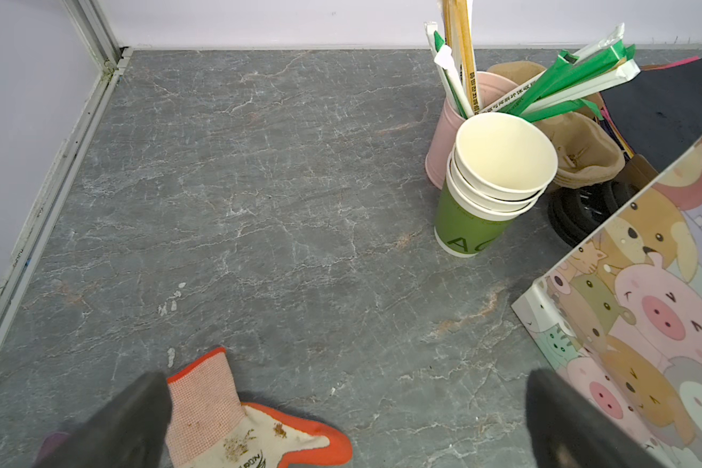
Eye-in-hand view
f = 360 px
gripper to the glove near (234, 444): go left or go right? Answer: Left
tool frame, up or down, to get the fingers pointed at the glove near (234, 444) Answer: Down
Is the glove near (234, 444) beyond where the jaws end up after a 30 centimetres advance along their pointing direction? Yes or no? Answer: No
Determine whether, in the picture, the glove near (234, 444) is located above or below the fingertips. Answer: Below
